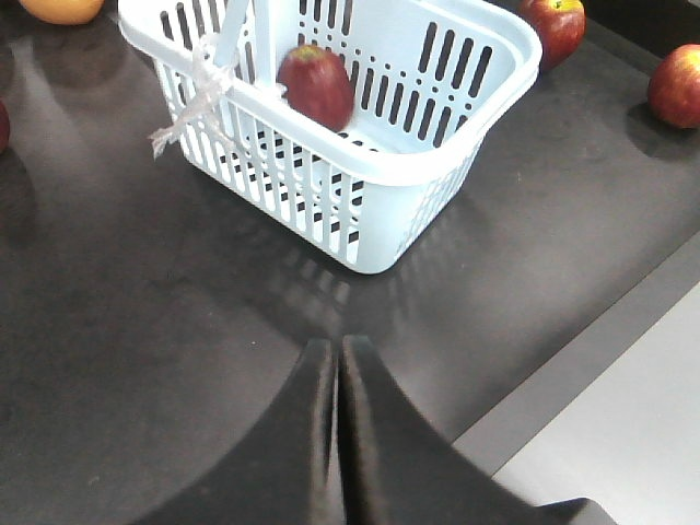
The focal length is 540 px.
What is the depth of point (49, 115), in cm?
52.7
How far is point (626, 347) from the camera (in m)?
0.342
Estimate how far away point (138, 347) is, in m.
0.388
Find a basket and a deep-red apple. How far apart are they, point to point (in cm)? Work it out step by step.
Basket: at (435, 68), depth ≈ 44.7 cm
Deep-red apple: at (312, 73), depth ≈ 46.8 cm
Gap in the image plane ≈ 10.2 cm
Depth gap = 46.8 − 44.7 = 2.1 cm
Total distance = √(gap in the image plane² + depth gap²) = √(10.2² + 2.1²) = 10.4 cm
